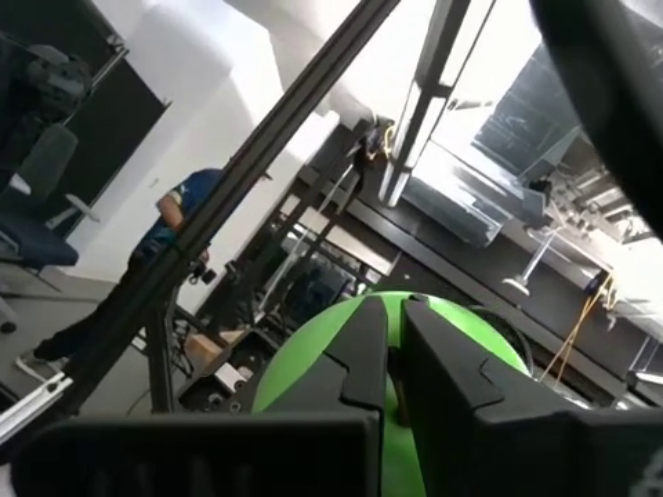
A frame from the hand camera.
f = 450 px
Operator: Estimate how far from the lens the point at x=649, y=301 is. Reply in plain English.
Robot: It's about 350 cm away.
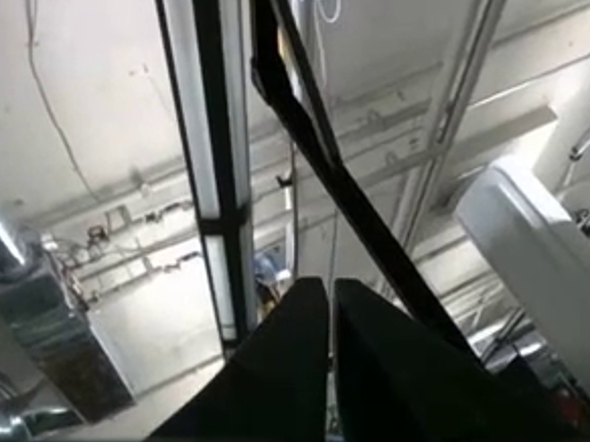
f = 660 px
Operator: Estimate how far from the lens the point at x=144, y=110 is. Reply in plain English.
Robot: It's about 282 cm away.
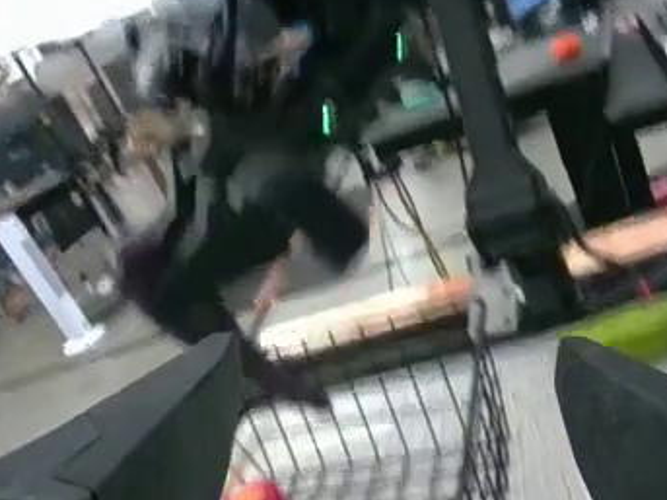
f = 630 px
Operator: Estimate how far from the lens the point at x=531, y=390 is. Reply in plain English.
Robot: It's about 54 cm away.
